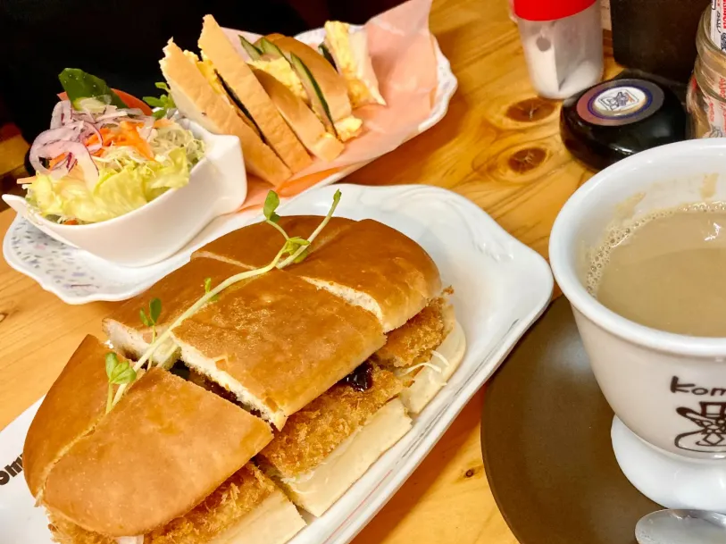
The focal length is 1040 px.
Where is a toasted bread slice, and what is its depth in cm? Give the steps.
Location: (252, 96)
Endpoints: (204, 19), (302, 169)
Size in the image = sqrt((302 - 204)**2 + (169 - 19)**2) = 179 px
Real size ~ 10.1 cm
Distance = focal length * real size / size in the image = 1040 * 10.1 / 179 = 58.7 cm
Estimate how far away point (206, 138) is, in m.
0.572
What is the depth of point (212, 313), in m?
0.415
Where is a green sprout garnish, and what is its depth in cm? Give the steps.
Location: (211, 294)
Endpoints: (107, 389), (339, 192)
Size in the image = sqrt((339 - 107)**2 + (389 - 192)**2) = 304 px
Real size ~ 12.8 cm
Distance = focal length * real size / size in the image = 1040 * 12.8 / 304 = 43.8 cm
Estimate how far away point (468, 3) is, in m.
0.710
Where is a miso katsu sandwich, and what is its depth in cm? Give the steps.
Location: (237, 403)
Endpoints: (59, 542), (423, 253)
Size in the image = sqrt((423 - 59)**2 + (542 - 253)**2) = 465 px
Real size ~ 17.9 cm
Distance = focal length * real size / size in the image = 1040 * 17.9 / 465 = 40.0 cm
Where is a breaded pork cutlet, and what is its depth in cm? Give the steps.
Location: (336, 438)
Endpoints: (284, 486), (398, 379)
Size in the image = sqrt((398 - 284)**2 + (486 - 379)**2) = 156 px
Real size ~ 6.1 cm
Distance = focal length * real size / size in the image = 1040 * 6.1 / 156 = 40.7 cm
